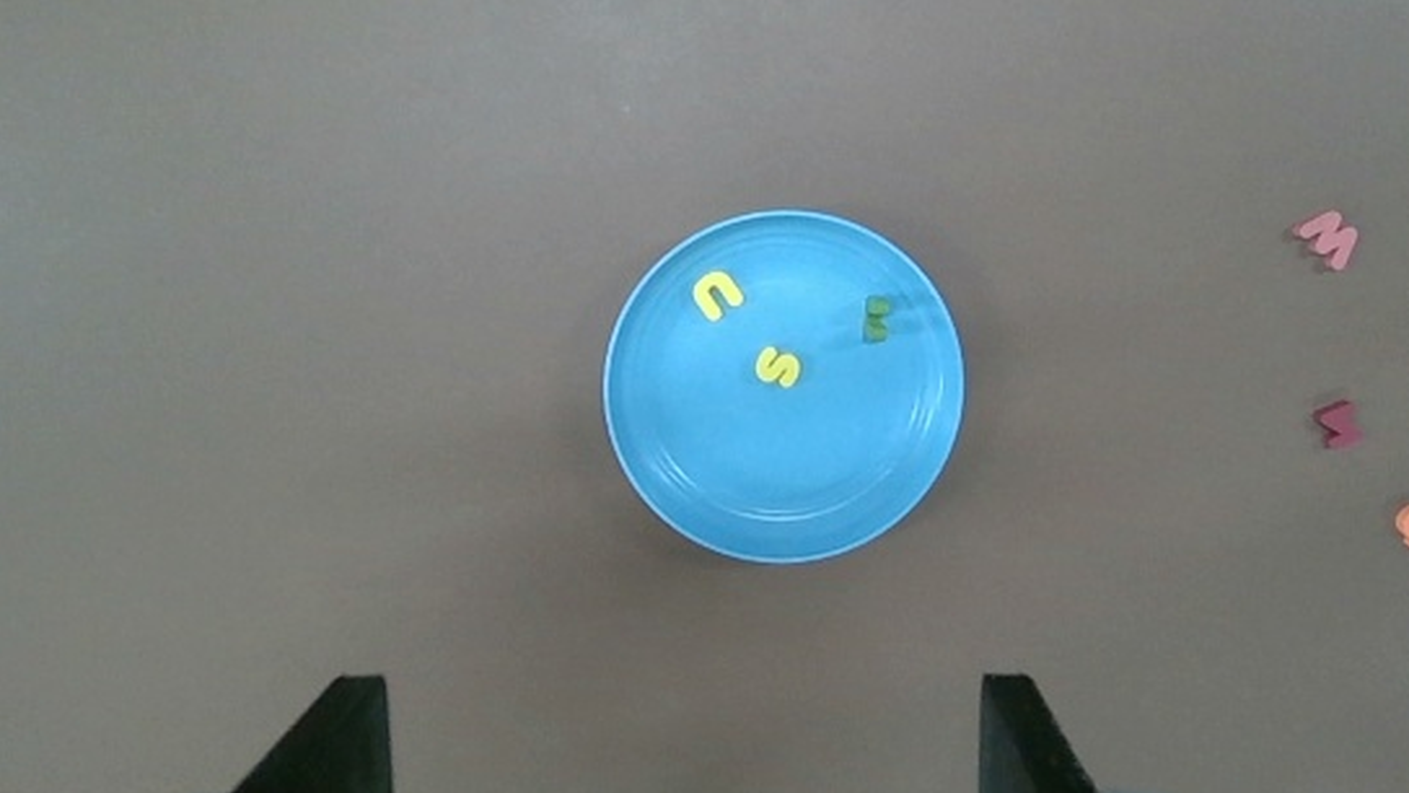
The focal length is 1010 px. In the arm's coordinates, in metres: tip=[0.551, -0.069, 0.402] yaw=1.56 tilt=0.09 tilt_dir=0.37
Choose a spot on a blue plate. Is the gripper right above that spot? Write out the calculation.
Blue plate: at (786, 356)
Going straight down, the gripper lands at: (710, 310)
Gap right in the picture ≈ 0.041 m
Gap up in the picture ≈ -0.028 m
Picture right, in the arm's axes = (cos(yaw), sin(yaw)) = (cos(1.56), sin(1.56)) = (0.011, 1.000)
Picture up, in the arm's axes = (-sin(yaw), cos(yaw)) = (-1.000, 0.011)
Move = gap right × picture right + gap up × picture up = 0.041 × (0.011, 1.000) + (-0.028) × (-1.000, 0.011) = (0.028, 0.041) m
New position = tip + move = (0.551, -0.069) + (0.028, 0.041) = (0.579, -0.028) m
Length of the move = √(0.028² + 0.041²) = 0.050 m
Lined up (within 0.02 m)? 0.050 ≥ 0.02, so no
